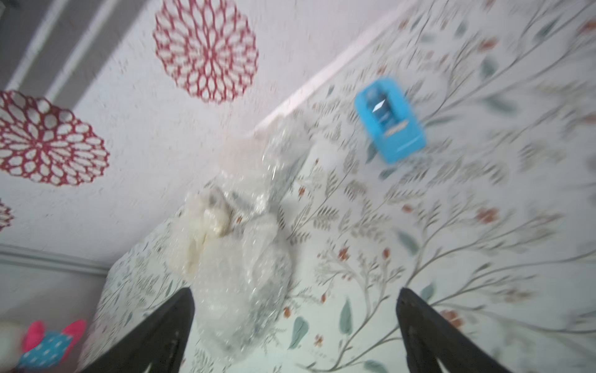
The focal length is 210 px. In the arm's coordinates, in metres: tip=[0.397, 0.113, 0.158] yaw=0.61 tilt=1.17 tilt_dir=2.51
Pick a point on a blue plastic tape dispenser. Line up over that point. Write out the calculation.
Blue plastic tape dispenser: at (386, 113)
Going straight down, the gripper lands at: (393, 319)
Error right in the picture ≈ 0.051 m (measured parallel to the ground, though from here the point appears left of the landing spot)
Error up in the picture ≈ 0.197 m
Picture right, in the arm's axes = (cos(yaw), sin(yaw)) = (cos(0.61), sin(0.61)) = (0.820, 0.573)
Picture up, in the arm's axes = (-sin(yaw), cos(yaw)) = (-0.573, 0.820)
Move = error right * picture right + error up * picture up = 0.051 * (0.820, 0.573) + 0.197 * (-0.573, 0.820) = (-0.071, 0.191) m
New position = tip + move = (0.397, 0.113) + (-0.071, 0.191) = (0.326, 0.304) m
Length of the move = sqrt((-0.071)^2 + 0.191^2) = 0.204 m
Lined up already (within 0.02 m)? 0.204 >= 0.02, so no
